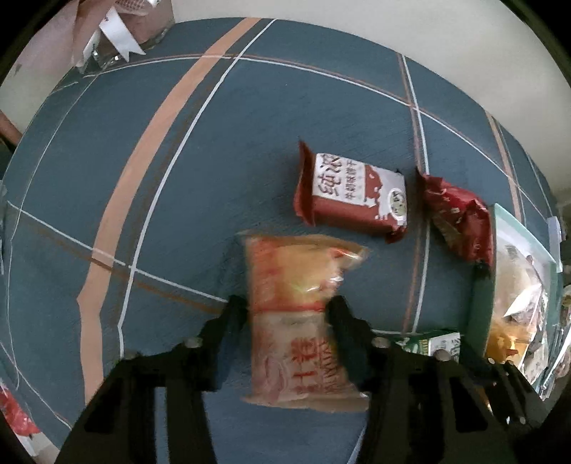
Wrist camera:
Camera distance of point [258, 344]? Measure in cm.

9 cm.

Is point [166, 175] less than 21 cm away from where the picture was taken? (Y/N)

Y.

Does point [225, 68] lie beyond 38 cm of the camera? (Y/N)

N.

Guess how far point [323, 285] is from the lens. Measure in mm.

92 mm.

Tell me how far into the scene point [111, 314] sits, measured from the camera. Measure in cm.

11 cm.

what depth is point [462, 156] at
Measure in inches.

7 in.

